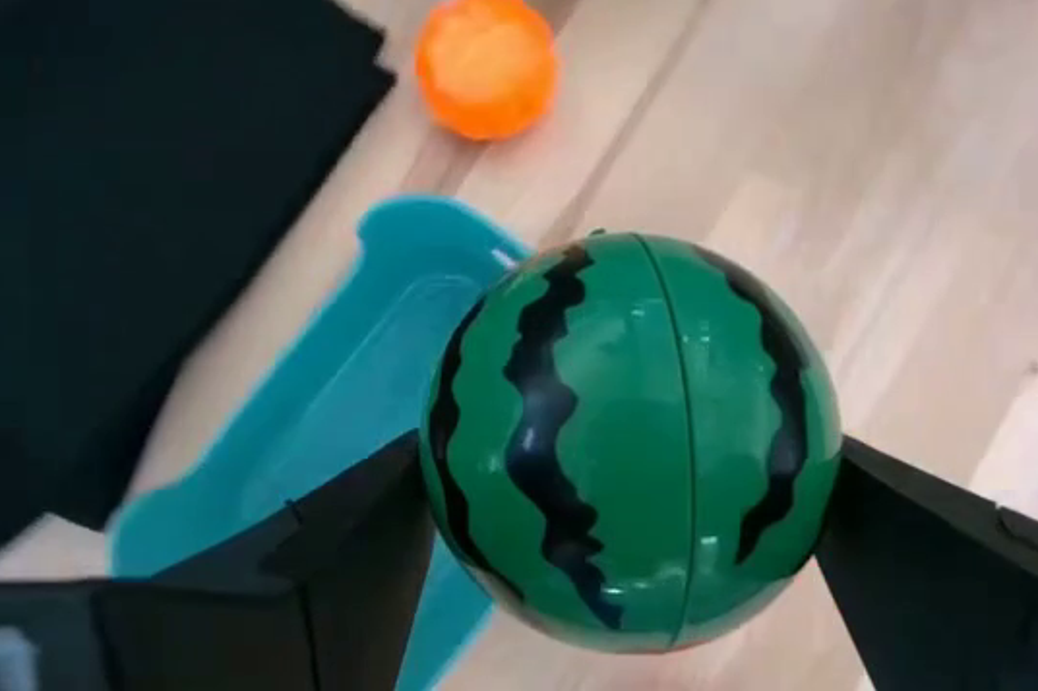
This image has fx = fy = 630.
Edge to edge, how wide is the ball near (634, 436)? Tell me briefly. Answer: Maybe 5.0 centimetres.
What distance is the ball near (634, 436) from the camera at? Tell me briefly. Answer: Depth: 6.6 centimetres.
